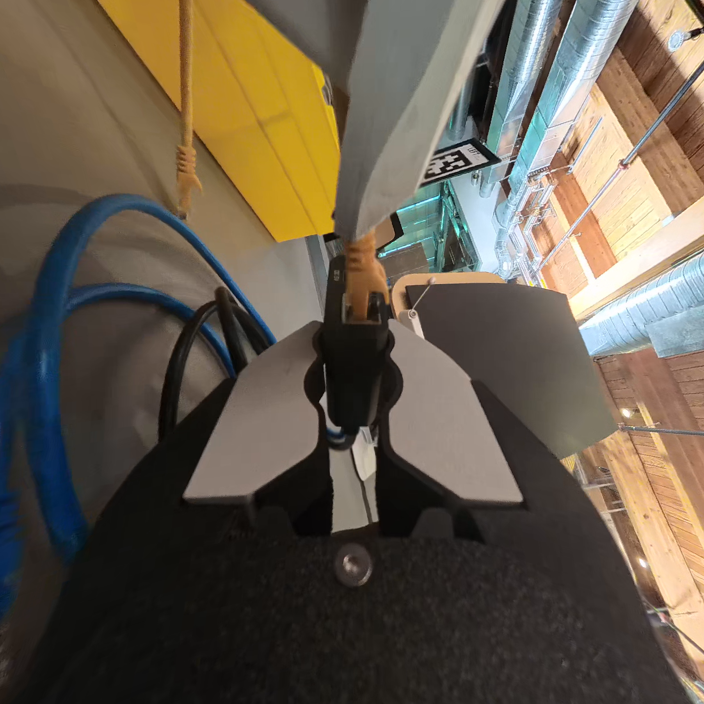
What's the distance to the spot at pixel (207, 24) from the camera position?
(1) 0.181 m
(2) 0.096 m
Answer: 1
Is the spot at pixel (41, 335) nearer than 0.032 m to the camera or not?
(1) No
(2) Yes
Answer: 1
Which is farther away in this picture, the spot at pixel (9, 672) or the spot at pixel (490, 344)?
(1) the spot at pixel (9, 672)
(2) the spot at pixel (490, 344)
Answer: 2
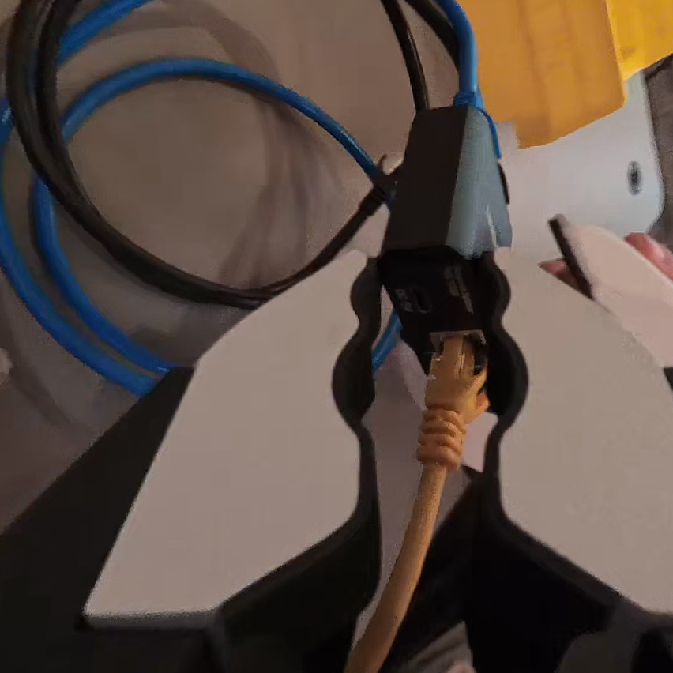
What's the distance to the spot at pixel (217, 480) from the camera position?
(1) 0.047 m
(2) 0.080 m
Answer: 2
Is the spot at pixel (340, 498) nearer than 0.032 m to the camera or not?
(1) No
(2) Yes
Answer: 1
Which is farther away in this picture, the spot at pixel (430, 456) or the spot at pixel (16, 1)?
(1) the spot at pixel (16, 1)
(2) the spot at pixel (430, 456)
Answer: 1
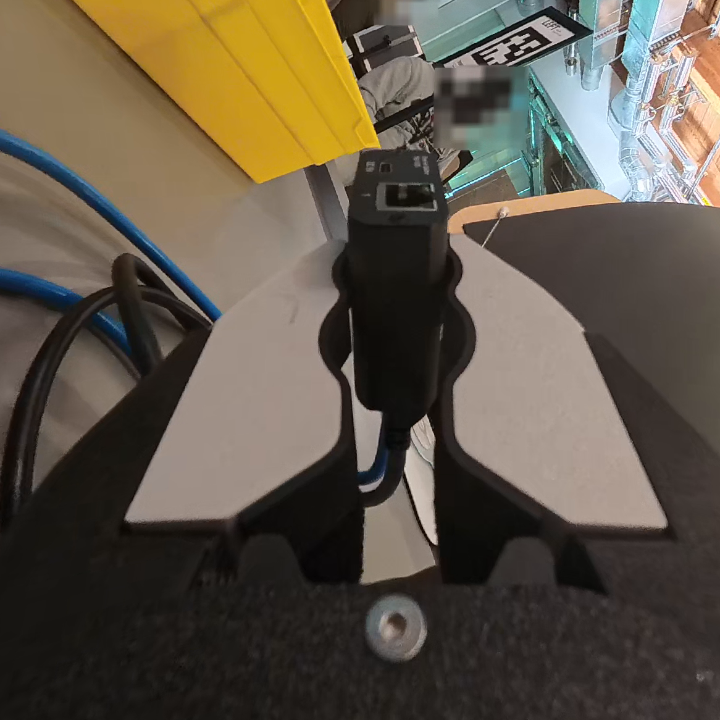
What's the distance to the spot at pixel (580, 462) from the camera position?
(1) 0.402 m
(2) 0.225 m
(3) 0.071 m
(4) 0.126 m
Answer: 3
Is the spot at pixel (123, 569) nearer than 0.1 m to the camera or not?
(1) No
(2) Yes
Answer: 2
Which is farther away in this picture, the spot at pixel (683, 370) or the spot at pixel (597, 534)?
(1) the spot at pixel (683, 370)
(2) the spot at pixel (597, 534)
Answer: 1
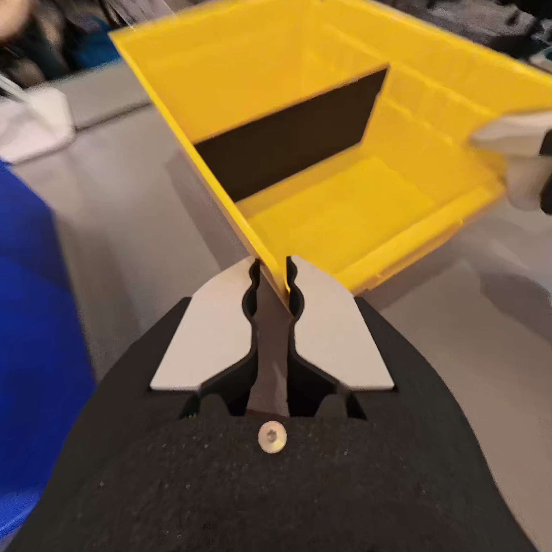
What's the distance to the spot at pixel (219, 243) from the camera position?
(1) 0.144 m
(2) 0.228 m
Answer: 2
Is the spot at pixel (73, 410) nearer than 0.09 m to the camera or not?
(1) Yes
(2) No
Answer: 2
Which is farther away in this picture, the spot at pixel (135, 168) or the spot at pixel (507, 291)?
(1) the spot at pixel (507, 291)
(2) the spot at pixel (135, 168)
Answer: 2
